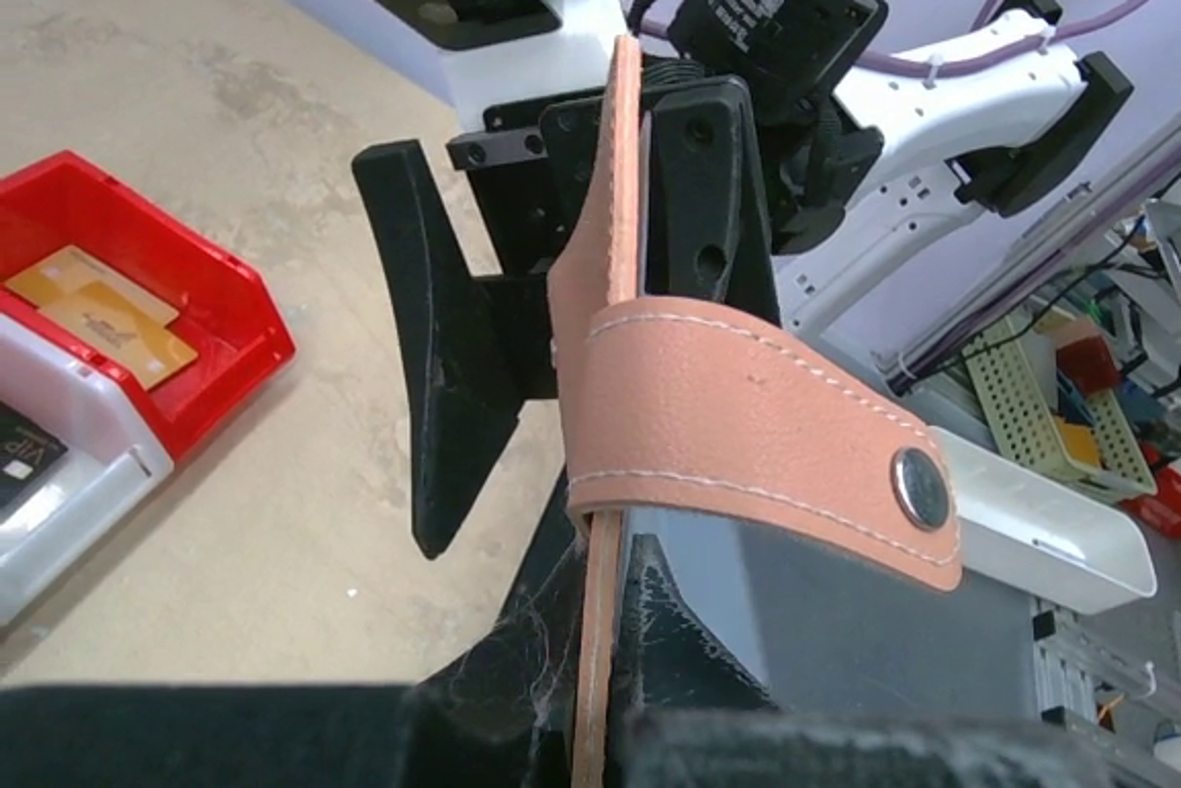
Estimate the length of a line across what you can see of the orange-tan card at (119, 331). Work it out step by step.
Actual span ≈ 8.8 cm
Edges: (68, 295), (177, 372)
Span in the image = √((177 - 68)² + (372 - 295)²) = 133 px
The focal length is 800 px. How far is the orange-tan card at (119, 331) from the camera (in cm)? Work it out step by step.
Depth = focal length × actual span / span in the image = 800 × 8.8 / 133 = 52.9 cm
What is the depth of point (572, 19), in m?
0.219
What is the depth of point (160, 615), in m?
0.466
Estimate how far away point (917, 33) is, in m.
0.739
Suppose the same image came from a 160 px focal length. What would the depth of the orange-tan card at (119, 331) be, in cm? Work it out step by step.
Depth = focal length × actual span / span in the image = 160 × 8.8 / 133 = 10.6 cm
